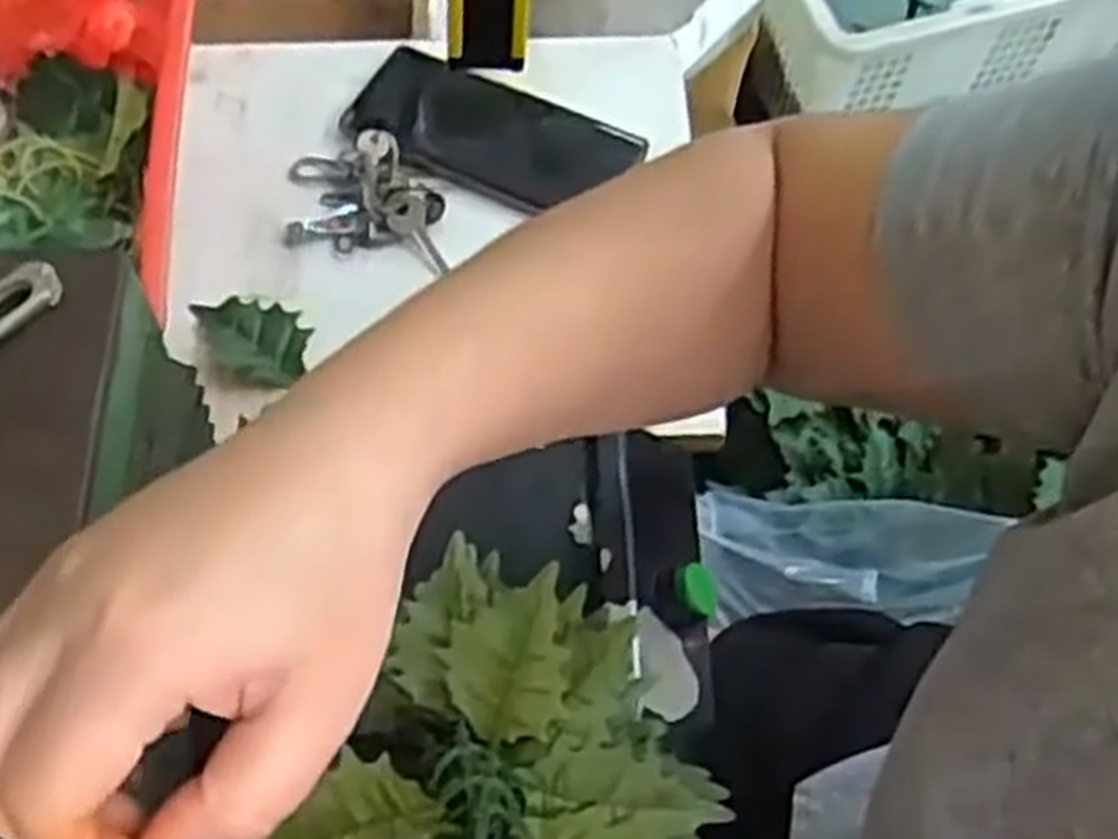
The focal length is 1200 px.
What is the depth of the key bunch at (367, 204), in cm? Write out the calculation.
Opposite edges: (288, 223), (439, 221)
True size: about 8.3 cm
Size in the image = sqrt((439 - 288)^2 + (223 - 221)^2) = 151 px
Distance from the camera = focal length * true size / size in the image = 1200 * 8.3 / 151 = 66.0 cm
